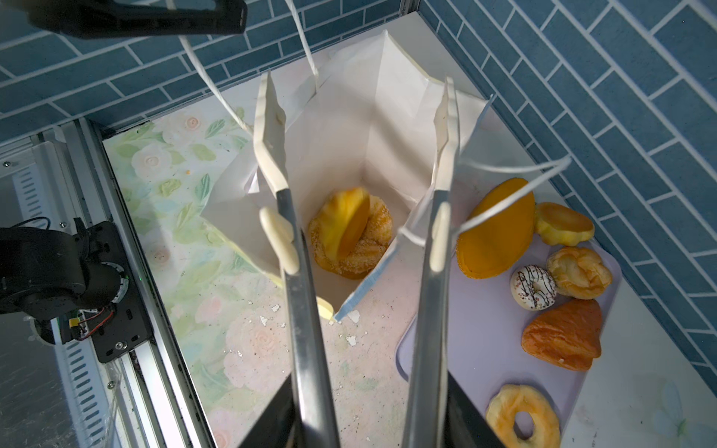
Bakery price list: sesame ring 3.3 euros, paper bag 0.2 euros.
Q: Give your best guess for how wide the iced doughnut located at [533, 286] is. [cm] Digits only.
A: 6.9
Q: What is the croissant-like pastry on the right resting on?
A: A light purple tray
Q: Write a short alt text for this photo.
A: A two-fingered gripper hovers over an open white bag with bread inside, beside a tray of baked goods.
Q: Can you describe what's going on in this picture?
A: Two gripper fingers reach over an open white bag holding baked items, with more pastries on a tray to the right and blue brick-patterned walls behind.
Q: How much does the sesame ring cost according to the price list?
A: 3.3 euros
